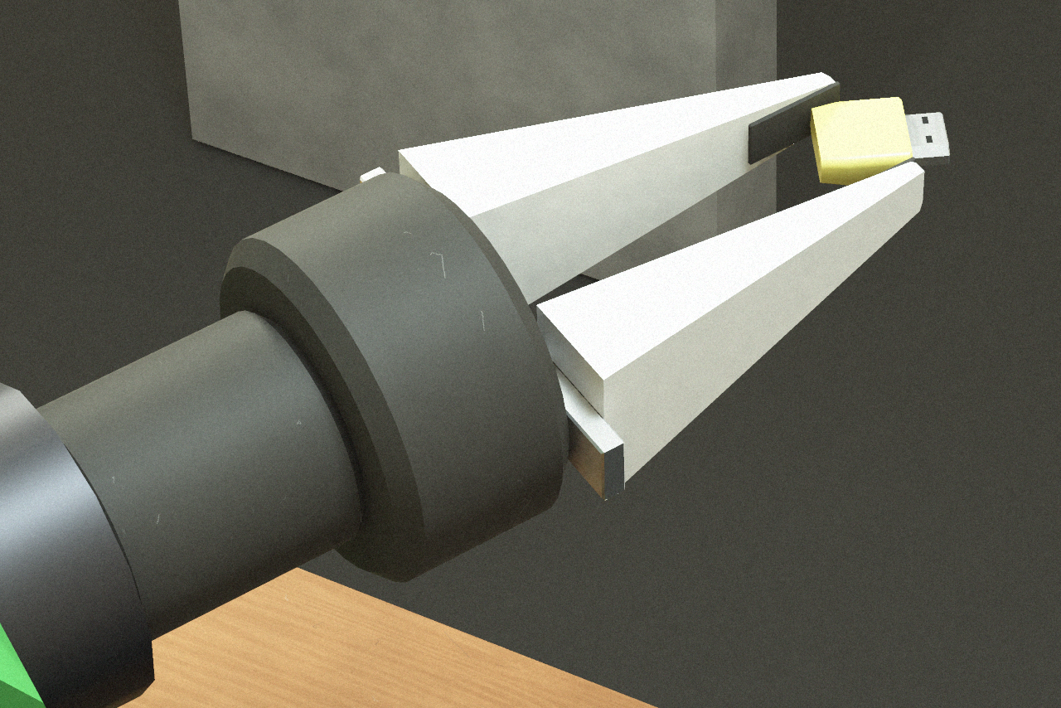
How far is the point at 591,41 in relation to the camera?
2.272m

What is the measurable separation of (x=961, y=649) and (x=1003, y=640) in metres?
0.021

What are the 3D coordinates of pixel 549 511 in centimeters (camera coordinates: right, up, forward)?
(0.9, -7.8, 223.9)

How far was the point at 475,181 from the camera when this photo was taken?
0.997 meters

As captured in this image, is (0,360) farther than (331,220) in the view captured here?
Yes

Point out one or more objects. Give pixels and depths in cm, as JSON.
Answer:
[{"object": "plug", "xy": [874, 138], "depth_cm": 102.3}]

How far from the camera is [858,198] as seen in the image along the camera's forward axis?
1005 mm

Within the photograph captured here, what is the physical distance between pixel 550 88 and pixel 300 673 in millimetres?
1116

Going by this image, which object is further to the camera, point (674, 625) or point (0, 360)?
point (0, 360)

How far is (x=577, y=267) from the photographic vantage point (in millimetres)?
1023

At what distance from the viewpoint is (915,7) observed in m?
2.556

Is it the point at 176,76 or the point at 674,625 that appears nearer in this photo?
the point at 674,625

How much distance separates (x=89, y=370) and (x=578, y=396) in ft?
4.548

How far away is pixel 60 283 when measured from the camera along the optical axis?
2390 mm

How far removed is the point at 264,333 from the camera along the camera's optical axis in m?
0.957

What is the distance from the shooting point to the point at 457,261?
3.124 feet

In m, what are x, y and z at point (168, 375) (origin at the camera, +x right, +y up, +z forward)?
(-0.076, -0.005, 0.950)

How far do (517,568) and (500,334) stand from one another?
1.263m
